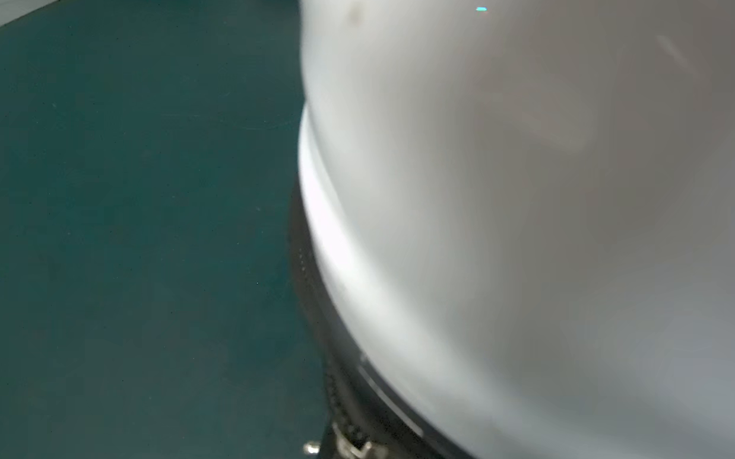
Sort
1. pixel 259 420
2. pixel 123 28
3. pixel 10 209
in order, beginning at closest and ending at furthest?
pixel 259 420 → pixel 10 209 → pixel 123 28

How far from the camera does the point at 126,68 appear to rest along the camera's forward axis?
0.343 metres

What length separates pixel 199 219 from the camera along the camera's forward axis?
0.825 feet

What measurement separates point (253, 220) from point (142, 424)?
0.121 meters

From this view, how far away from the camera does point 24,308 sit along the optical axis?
212mm

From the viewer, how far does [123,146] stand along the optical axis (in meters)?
0.286

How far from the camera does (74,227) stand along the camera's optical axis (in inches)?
9.60

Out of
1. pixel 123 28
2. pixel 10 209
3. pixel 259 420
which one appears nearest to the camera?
pixel 259 420

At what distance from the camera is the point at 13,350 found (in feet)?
0.652

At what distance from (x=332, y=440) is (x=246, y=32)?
1.260 ft

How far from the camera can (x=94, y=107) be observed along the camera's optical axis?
0.310 meters

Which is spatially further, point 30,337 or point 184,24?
point 184,24

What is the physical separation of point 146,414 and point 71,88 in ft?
0.943

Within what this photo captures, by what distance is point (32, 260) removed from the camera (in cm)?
22.9

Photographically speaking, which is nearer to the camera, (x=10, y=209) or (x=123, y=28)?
(x=10, y=209)

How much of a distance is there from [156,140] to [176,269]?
0.380ft

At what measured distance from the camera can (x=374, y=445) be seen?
0.087m

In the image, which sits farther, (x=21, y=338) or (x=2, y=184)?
(x=2, y=184)

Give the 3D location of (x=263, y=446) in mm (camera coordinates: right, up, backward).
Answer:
(-49, -93, -183)

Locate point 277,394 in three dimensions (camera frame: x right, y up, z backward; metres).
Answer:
(-0.045, -0.076, -0.196)

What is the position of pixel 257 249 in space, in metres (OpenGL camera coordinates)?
(-0.069, -0.011, -0.241)

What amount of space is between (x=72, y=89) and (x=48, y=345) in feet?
0.757

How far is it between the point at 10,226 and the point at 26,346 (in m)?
0.089
